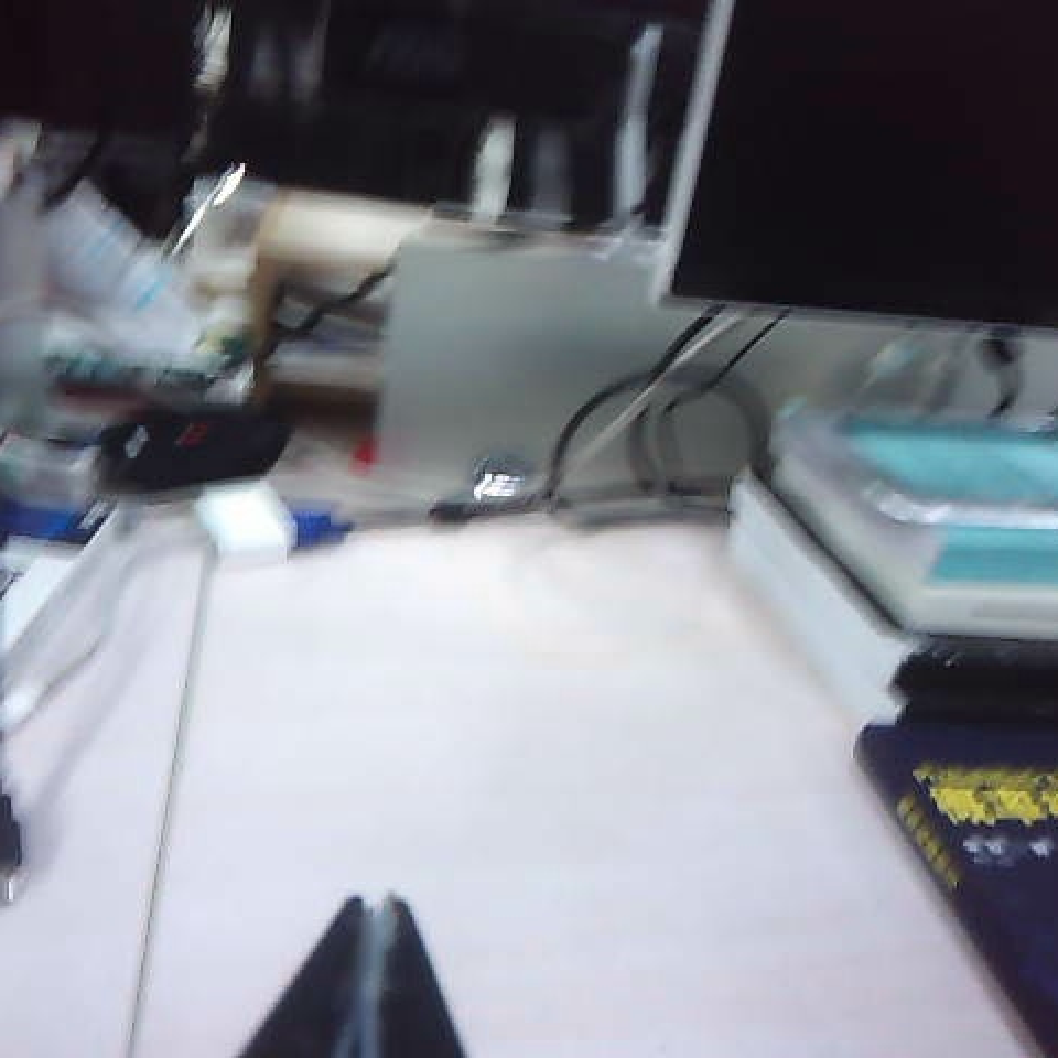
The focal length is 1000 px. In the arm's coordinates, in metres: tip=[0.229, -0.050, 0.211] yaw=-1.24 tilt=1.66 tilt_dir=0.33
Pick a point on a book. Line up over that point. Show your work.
Book: at (1052, 882)
Spot straight below the gripper: below the image
Gap right in the image ≈ 0.245 m
Gap up in the image ≈ 0.225 m
Image right, in the arm's axes = (cos(yaw), sin(yaw)) = (cos(-1.24), sin(-1.24)) = (0.325, -0.946)
Image up, in the arm's axes = (-sin(yaw), cos(yaw)) = (0.946, 0.325)
Move = gap right × image right + gap up × image up = 0.245 × (0.325, -0.946) + 0.225 × (0.946, 0.325) = (0.292, -0.159) m
Goal = tip + move = (0.229, -0.050) + (0.292, -0.159) = (0.521, -0.209) m
Distance to move = √(0.292² + (-0.159)²) = 0.332 m
Lined up before the move (within 0.02 m)? 0.332 ≥ 0.02, so no
